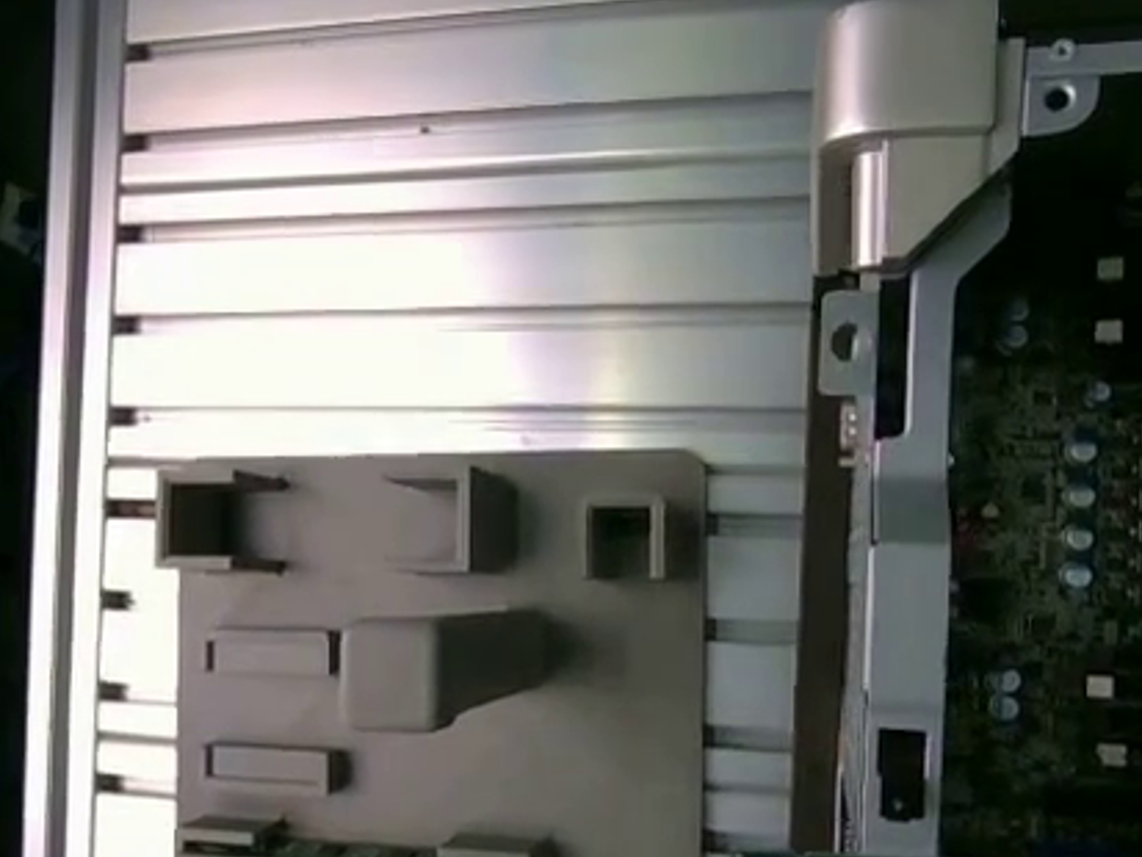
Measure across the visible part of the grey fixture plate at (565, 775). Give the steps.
Real size ~ 21.0 cm
Opposite edges: (181, 729), (700, 729)
Apparent size = 700 - 181 = 519 px
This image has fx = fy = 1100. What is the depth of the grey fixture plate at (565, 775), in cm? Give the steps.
Depth = focal length * real size / apparent size = 1100 * 21.0 / 519 = 44.5 cm
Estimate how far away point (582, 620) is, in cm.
41.0
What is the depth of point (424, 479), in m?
0.396
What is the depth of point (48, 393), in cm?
47.1
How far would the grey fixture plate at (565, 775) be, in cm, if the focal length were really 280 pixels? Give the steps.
Depth = focal length * real size / apparent size = 280 * 21.0 / 519 = 11.3 cm
